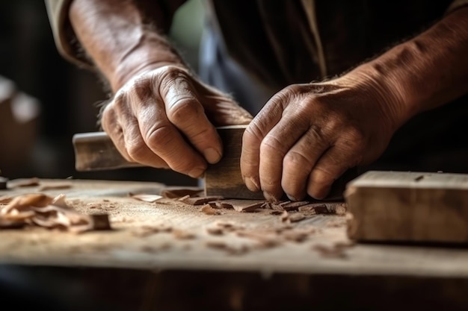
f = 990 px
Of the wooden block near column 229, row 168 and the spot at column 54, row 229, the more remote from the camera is the wooden block near column 229, row 168.
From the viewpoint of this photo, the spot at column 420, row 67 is 31.9 in away.
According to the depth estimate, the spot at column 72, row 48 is 41.3 in from the camera.
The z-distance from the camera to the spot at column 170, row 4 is 41.3 in.
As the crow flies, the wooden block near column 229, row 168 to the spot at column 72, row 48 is 13.1 in.
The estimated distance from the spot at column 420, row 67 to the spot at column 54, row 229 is 13.3 in.
